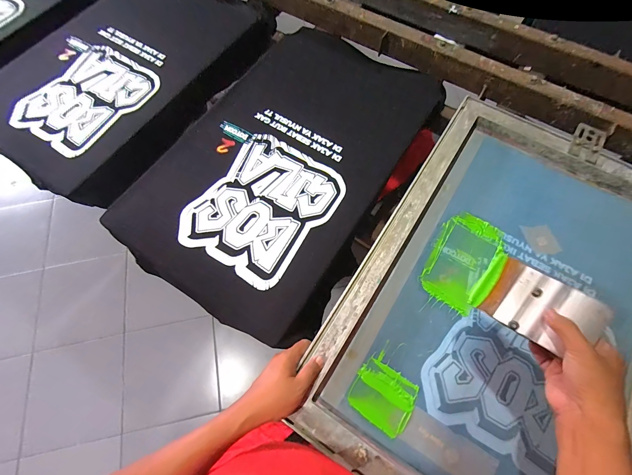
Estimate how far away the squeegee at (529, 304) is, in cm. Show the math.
Opposite edges: (497, 279), (600, 340)
Actual span: about 15.1 cm
Span in pixels = sqrt((600 - 497)^2 + (340 - 279)^2) = 120 px
Focal length: about 300 px
Depth = focal length * actual span / span in pixels = 300 * 15.1 / 120 = 37.8 cm
